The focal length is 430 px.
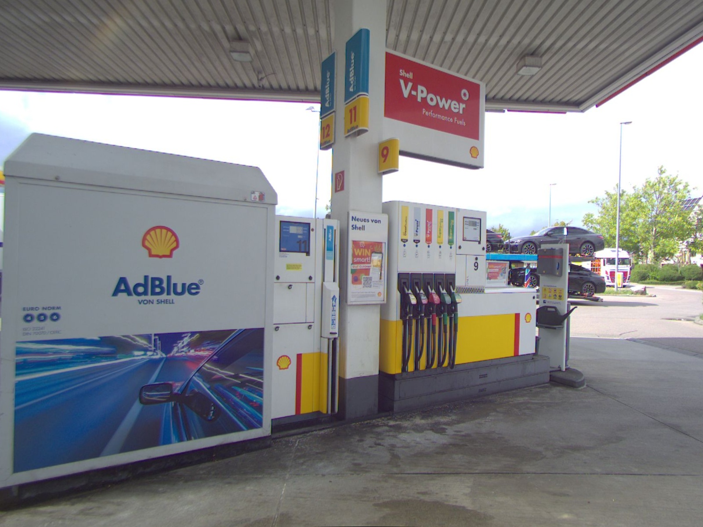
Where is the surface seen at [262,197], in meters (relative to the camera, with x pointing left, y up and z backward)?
(0.73, 0.52, -3.58)

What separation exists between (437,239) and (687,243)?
75.5m

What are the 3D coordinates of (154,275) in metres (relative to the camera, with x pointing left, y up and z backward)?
(1.42, -0.08, -3.19)

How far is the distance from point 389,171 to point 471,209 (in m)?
1.19

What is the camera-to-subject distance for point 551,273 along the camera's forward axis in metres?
6.17

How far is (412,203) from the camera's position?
4510mm

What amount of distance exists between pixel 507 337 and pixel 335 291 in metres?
2.40

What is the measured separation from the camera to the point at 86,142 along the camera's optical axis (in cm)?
301

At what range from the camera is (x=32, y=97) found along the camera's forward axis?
105 inches

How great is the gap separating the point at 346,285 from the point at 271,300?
75 centimetres

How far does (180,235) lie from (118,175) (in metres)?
0.55

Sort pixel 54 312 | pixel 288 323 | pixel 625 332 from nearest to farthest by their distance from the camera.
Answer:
pixel 54 312 → pixel 288 323 → pixel 625 332

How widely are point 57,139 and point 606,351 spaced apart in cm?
879

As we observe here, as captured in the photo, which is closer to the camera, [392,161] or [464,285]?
[392,161]

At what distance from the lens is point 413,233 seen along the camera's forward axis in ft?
14.9

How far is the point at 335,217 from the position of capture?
4.38 m

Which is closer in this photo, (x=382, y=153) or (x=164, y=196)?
(x=164, y=196)

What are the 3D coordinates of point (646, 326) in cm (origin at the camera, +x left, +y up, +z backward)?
(-821, -170, -1172)

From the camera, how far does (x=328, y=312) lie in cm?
395

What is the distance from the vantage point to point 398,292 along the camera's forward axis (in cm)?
445

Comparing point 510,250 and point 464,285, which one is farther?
point 510,250

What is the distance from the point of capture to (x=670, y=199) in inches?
2224

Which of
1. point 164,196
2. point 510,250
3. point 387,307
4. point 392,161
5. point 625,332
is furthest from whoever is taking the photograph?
point 510,250
